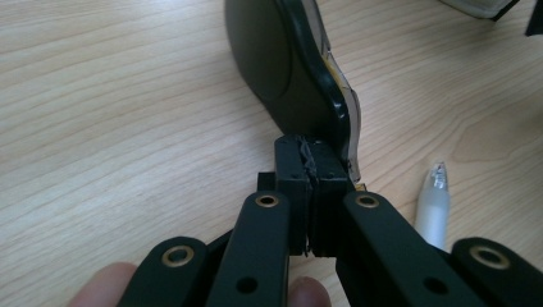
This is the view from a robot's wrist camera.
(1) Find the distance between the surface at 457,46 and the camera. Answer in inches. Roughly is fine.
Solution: 7 inches
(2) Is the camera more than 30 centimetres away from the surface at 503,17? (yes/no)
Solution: no
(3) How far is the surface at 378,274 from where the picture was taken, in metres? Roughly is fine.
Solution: 0.05 metres
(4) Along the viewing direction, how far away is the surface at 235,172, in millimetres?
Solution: 110 millimetres
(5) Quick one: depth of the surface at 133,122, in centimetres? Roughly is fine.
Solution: 11 centimetres
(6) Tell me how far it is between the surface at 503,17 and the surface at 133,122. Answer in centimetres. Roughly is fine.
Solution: 25 centimetres
